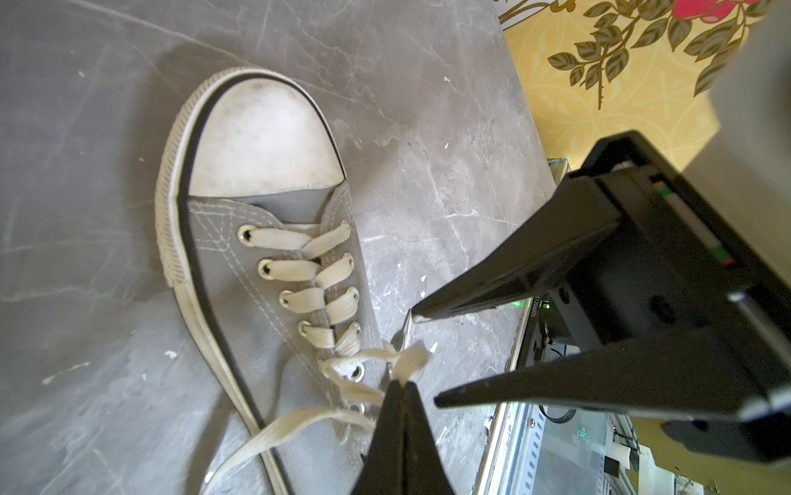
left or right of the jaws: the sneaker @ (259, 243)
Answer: Left.
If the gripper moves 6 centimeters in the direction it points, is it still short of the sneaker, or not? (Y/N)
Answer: N.
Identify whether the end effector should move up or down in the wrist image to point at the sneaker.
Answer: Up.
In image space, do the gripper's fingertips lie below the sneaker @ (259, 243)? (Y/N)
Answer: Y.
